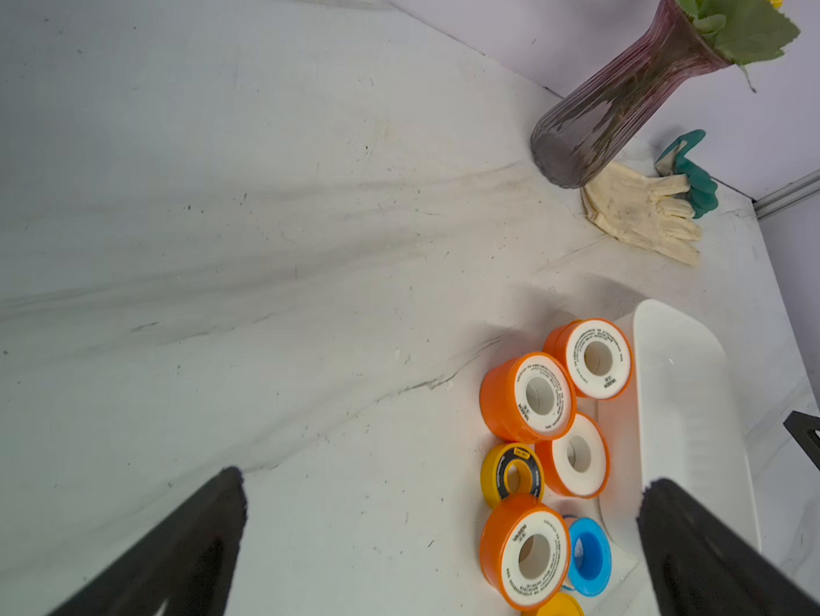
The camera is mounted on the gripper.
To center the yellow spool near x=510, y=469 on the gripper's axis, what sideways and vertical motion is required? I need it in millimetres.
46 to the right; 205 down

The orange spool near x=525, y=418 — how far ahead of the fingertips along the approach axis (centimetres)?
18.3

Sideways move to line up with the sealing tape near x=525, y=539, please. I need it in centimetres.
5.3 to the right

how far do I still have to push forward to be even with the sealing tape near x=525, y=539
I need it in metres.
0.123

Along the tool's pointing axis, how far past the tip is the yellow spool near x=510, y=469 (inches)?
6.8

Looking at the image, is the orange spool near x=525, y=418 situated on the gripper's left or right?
right

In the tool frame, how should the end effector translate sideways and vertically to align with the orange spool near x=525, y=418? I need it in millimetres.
58 to the right; 160 down

